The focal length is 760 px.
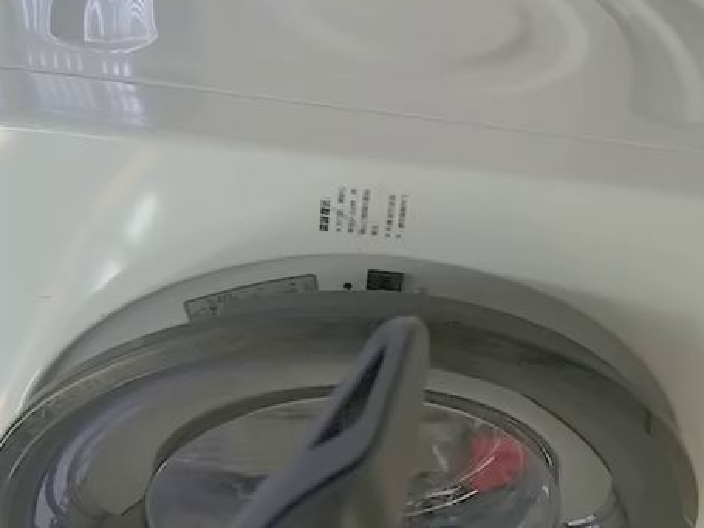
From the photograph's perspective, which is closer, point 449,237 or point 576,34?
point 449,237

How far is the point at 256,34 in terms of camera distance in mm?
524

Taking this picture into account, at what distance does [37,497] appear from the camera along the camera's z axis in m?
0.516

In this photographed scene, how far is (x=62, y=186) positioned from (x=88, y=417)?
0.132 m

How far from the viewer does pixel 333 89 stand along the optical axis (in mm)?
471

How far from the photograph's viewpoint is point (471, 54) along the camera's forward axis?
540 mm

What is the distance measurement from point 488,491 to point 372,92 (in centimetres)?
41.5

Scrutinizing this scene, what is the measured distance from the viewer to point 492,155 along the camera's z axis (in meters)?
0.426

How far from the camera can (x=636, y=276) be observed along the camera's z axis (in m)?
0.442

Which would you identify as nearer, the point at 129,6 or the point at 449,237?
the point at 449,237

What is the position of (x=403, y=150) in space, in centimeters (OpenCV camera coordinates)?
(2.8, -6.1, 42.1)

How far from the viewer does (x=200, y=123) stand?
0.429m

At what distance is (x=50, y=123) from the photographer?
42.0 centimetres

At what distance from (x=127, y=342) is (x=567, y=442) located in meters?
0.268

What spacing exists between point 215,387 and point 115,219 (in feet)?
0.353

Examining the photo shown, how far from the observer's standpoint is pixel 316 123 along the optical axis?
0.439 metres

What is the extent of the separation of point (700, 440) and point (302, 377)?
300mm

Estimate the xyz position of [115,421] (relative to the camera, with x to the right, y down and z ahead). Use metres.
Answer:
(-0.134, 0.093, 0.490)

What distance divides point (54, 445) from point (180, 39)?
25.0cm

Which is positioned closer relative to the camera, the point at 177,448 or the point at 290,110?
the point at 290,110

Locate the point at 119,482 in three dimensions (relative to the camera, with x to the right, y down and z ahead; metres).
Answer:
(-0.145, 0.141, 0.538)
